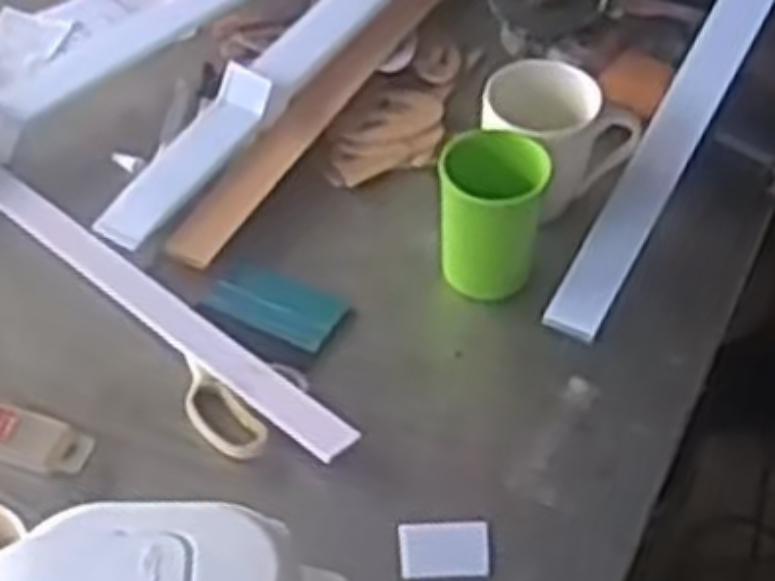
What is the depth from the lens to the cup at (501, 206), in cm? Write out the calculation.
Opposite edges: (502, 130), (467, 301)
Real span across the view ≈ 12.3 cm
Span in the image = √((502 − 467)² + (301 − 130)²) = 175 px
Focal length ≈ 1380 px
Distance from the camera = focal length × real span ÷ span in the image = 1380 × 12.3 ÷ 175 = 97.0 cm
